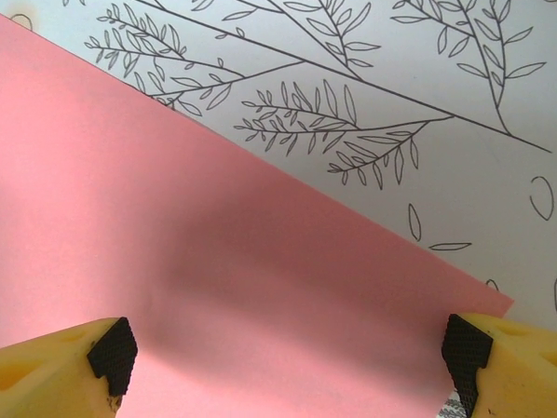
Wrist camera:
Prompt: If we only count the gripper's forward direction, how far is the pink sheet @ (218, 279) from the fingertips?
Response: 1.2 centimeters

Prompt: Please give the horizontal and the vertical move that line up the jaws with the pink sheet @ (218, 279).
Response: 2.0 centimeters to the left and 0.7 centimeters up

